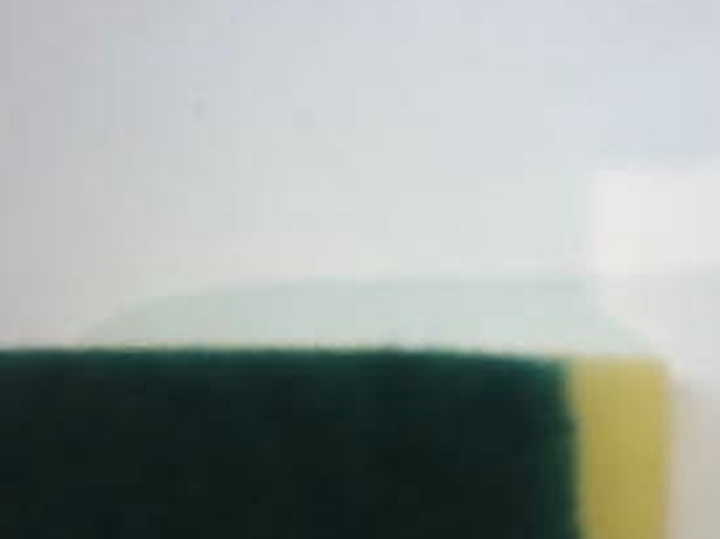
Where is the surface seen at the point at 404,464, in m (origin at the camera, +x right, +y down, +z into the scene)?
(0.003, 0.014, 0.086)

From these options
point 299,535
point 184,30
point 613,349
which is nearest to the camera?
point 299,535

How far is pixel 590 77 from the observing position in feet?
0.372

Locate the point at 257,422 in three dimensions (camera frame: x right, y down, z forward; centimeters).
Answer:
(-0.8, 1.2, 9.2)

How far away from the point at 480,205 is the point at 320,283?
0.019 m

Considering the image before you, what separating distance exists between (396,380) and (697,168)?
3.9cm

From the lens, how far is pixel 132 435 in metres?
0.096

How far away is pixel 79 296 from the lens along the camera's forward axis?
139 mm

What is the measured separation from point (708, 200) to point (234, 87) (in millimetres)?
53

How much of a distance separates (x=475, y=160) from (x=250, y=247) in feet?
0.088

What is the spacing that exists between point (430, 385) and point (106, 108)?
0.221 feet

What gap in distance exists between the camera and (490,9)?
0.118m

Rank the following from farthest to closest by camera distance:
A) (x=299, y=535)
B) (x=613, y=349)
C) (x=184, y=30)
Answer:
(x=184, y=30), (x=613, y=349), (x=299, y=535)

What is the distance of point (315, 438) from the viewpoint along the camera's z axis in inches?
3.52

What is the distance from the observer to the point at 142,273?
13.5 cm

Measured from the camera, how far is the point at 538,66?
11.6cm

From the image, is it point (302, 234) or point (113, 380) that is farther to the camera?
point (302, 234)

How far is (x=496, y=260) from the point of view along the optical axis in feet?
0.382

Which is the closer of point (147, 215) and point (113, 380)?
point (113, 380)

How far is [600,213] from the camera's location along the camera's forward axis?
112mm

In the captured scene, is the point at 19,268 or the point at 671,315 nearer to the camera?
the point at 671,315

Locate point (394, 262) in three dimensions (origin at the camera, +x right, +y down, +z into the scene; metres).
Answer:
(0.003, -0.001, 0.121)

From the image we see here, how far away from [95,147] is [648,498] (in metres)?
0.074
